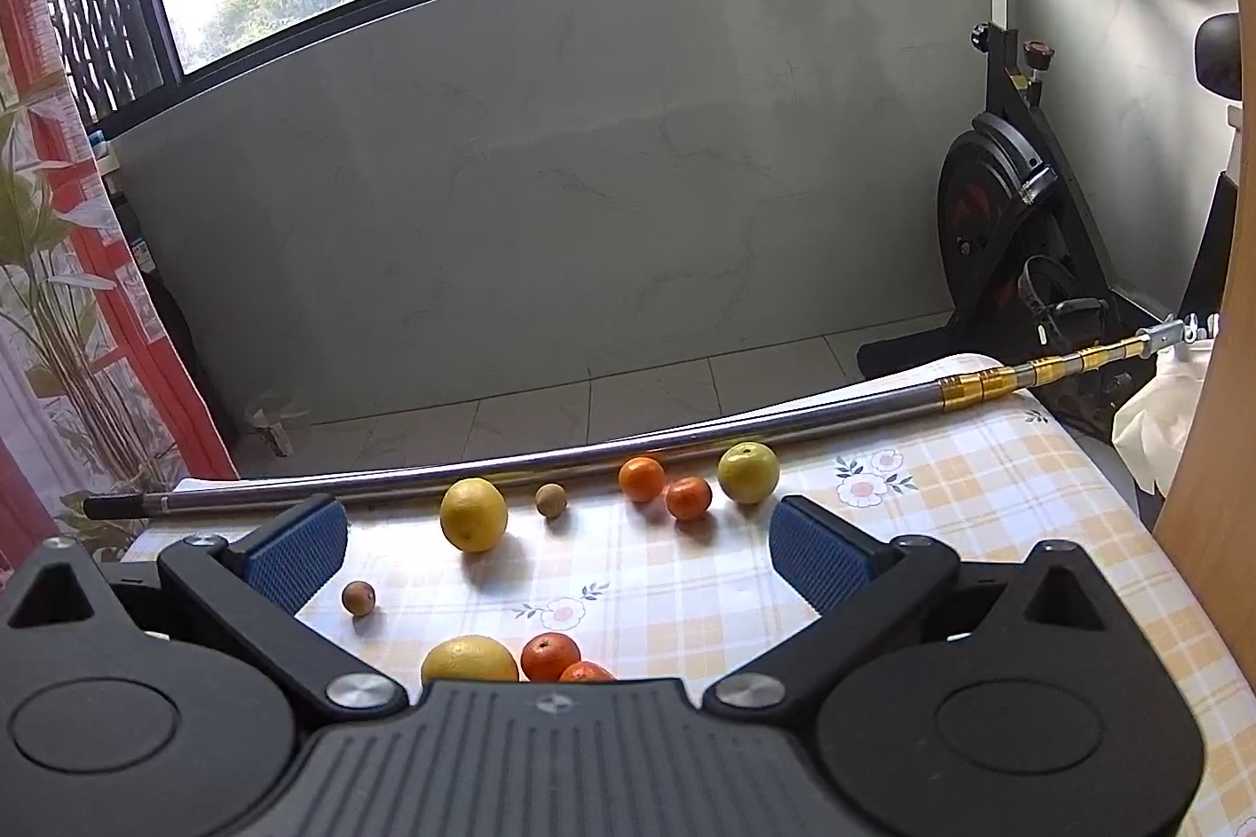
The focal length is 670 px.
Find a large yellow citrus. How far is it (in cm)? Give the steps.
Location: (473, 513)
Endpoints: (473, 477), (473, 554)
Apparent size = 554 − 477 = 77 px
Real size ≈ 6.1 cm
Distance from the camera = focal length × real size / apparent size = 670 × 6.1 / 77 = 53.1 cm
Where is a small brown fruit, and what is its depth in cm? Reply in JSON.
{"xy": [551, 500], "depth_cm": 52.7}
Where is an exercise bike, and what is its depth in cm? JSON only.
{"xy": [1004, 177], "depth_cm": 95.7}
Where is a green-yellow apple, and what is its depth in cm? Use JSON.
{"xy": [748, 473], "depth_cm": 46.7}
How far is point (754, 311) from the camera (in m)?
1.557
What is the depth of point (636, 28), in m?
1.287
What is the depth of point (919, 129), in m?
1.299
